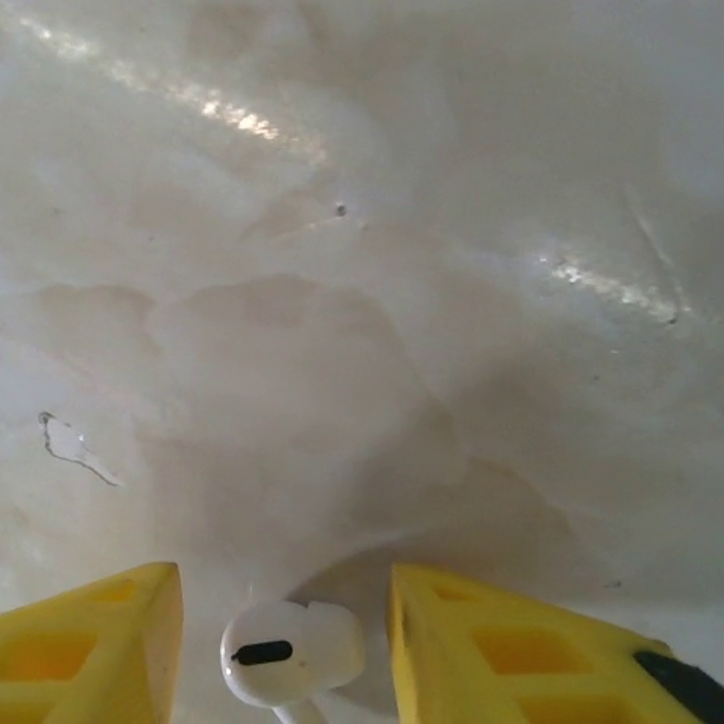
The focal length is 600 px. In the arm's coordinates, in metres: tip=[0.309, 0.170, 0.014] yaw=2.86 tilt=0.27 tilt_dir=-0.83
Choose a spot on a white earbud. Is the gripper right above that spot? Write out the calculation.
White earbud: at (285, 652)
Going straight down, the gripper lands at: (292, 571)
Error right in the image ~ 0.001 m
Error up in the image ~ -0.010 m
Image right, in the arm's axes = (cos(yaw), sin(yaw)) = (cos(2.86), sin(2.86)) = (-0.961, 0.278)
Image up, in the arm's axes = (-sin(yaw), cos(yaw)) = (-0.278, -0.961)
Move = error right * image right + error up * image up = 0.001 * (-0.961, 0.278) + (-0.010) * (-0.278, -0.961) = (0.002, 0.010) m
Target = tip + move = (0.309, 0.170) + (0.002, 0.010) = (0.311, 0.180) m
Length of the move = sqrt(0.002**2 + 0.010**2) = 0.010 m
Lined up (within 0.02 m)? 0.010 < 0.02, so yes
